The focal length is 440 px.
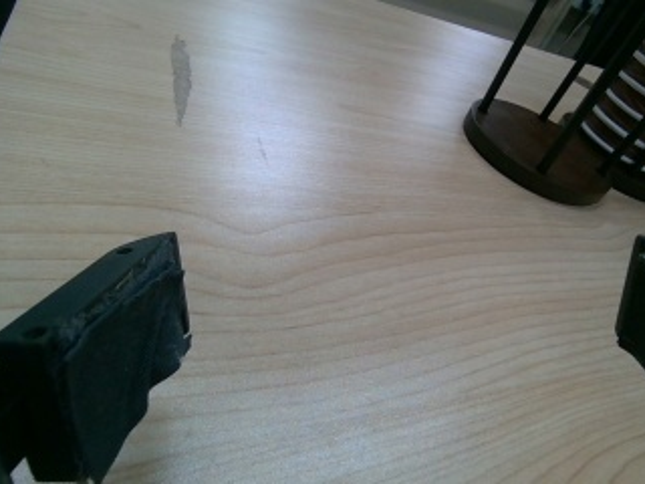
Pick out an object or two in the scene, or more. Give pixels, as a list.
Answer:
- dark wire holder (535, 148)

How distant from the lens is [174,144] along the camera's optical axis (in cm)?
18.9

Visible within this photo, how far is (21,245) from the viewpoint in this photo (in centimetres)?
13.5

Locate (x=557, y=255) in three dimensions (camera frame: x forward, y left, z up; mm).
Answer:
(218, -122, -7)

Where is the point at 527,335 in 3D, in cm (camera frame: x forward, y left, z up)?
(16.9, -8.2, -3.8)

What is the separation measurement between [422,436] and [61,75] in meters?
0.207

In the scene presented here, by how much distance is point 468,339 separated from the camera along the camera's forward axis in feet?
0.520

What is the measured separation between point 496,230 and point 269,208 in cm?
11.7

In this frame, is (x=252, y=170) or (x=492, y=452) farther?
(x=252, y=170)

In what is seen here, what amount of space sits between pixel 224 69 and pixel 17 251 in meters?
0.156

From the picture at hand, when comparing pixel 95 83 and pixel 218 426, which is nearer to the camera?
pixel 218 426

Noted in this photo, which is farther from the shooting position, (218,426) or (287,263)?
(287,263)

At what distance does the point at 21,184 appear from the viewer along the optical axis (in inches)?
5.96

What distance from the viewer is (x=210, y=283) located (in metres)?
0.145

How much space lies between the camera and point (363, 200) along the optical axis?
0.201 metres

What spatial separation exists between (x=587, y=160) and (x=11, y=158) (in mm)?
324

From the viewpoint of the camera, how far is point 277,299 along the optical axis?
0.147 m

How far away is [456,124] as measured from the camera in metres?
0.296
